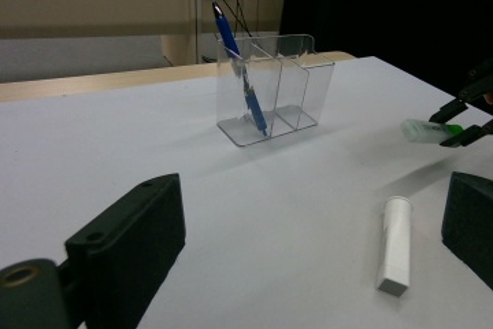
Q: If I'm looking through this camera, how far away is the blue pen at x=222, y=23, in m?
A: 0.295 m
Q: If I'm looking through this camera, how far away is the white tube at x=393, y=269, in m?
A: 0.221 m
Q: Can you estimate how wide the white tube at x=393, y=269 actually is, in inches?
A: 0.9 in
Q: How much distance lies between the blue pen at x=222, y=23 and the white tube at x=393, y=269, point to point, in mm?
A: 272 mm
